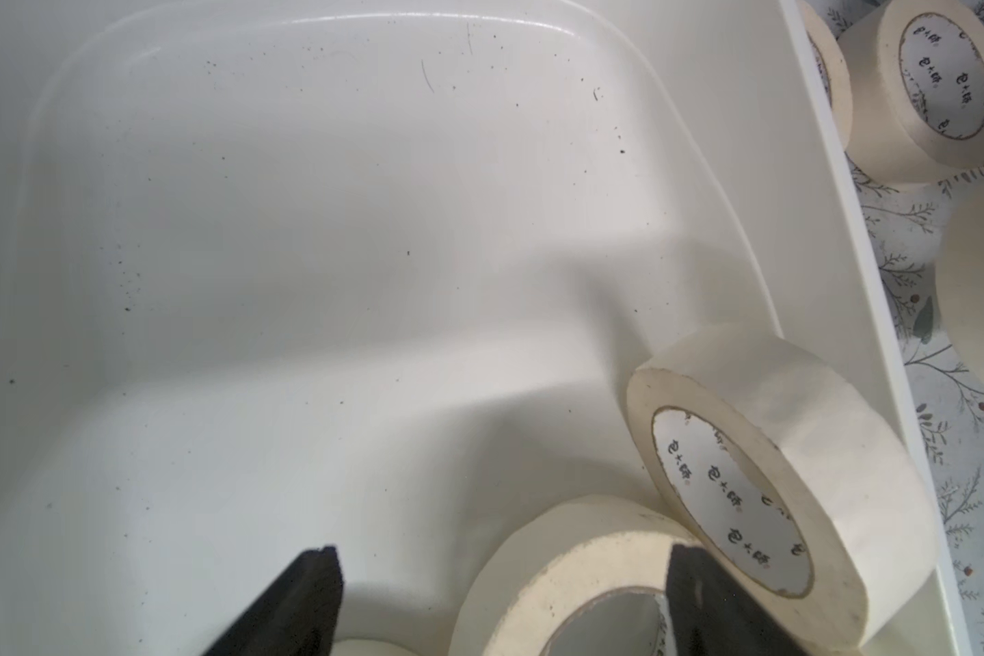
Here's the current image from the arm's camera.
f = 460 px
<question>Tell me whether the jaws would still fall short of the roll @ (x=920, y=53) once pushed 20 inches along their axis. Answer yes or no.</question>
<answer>no</answer>
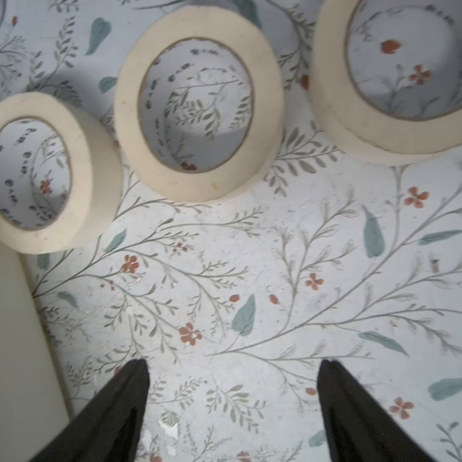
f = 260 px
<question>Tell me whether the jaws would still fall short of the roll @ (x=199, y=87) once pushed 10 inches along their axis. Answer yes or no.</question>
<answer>no</answer>
